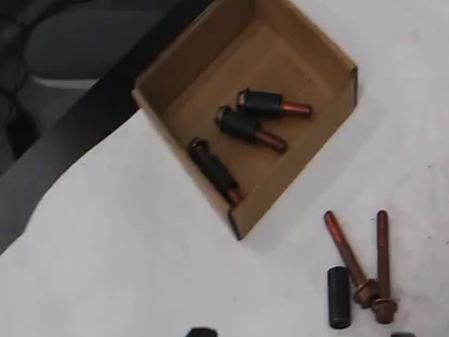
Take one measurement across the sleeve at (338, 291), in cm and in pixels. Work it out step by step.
Real span ≈ 4.5 cm
Endpoints: (338, 266), (340, 328)
Apparent span = √((340 − 338)² + (328 − 266)²) = 62 px
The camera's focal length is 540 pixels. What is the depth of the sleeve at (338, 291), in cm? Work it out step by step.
Depth = focal length × real span ÷ apparent span = 540 × 4.5 ÷ 62 = 39.2 cm
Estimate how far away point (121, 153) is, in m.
0.490
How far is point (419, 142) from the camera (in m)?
0.443
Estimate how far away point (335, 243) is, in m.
0.414
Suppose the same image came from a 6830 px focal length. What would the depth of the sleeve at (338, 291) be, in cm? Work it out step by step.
Depth = focal length × real span ÷ apparent span = 6830 × 4.5 ÷ 62 = 495.7 cm
